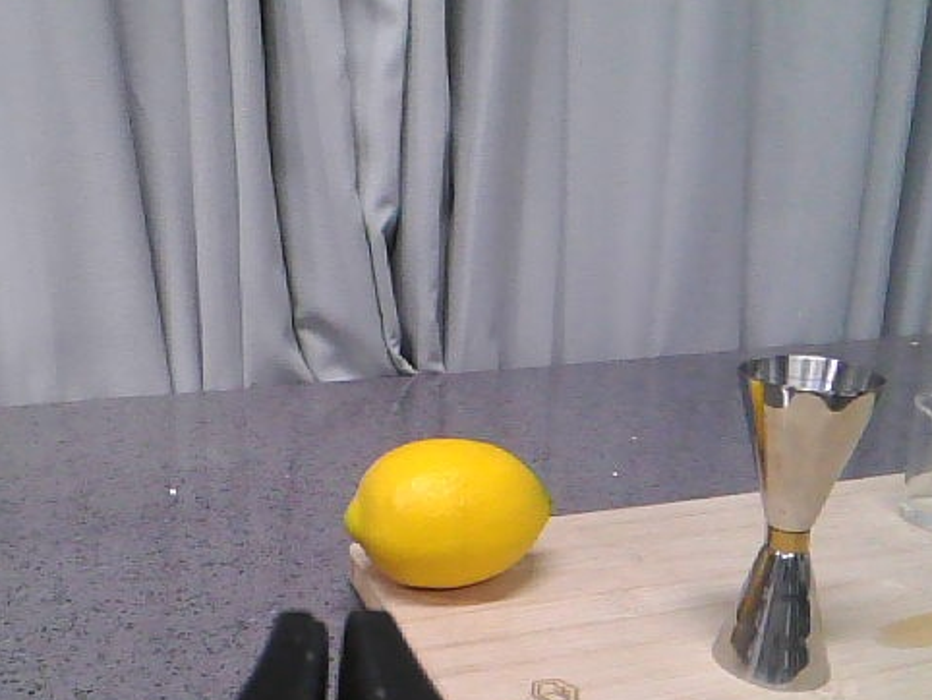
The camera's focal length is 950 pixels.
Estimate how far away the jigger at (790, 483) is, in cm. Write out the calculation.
Physical span ≈ 12.2 cm
Opposite edges: (754, 680), (815, 355)
Span in the image = √((815 − 754)² + (680 − 355)²) = 331 px
Distance = focal length × physical span / span in the image = 950 × 12.2 / 331 = 35.0 cm
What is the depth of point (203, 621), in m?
0.432
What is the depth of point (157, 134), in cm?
71.8
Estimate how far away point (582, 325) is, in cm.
86.8
